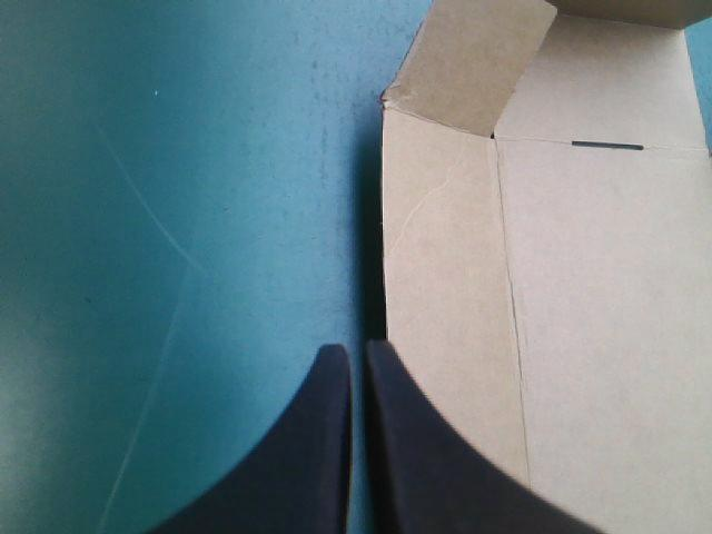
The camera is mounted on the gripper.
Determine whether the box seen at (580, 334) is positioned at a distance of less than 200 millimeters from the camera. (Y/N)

N

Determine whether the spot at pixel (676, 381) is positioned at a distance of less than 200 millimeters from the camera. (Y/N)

N

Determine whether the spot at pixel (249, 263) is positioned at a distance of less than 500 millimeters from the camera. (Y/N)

Y

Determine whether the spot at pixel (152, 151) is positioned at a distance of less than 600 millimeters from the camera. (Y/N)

Y

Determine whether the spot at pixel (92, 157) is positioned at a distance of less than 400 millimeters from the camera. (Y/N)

Y

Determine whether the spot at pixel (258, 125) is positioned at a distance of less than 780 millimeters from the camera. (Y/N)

Y

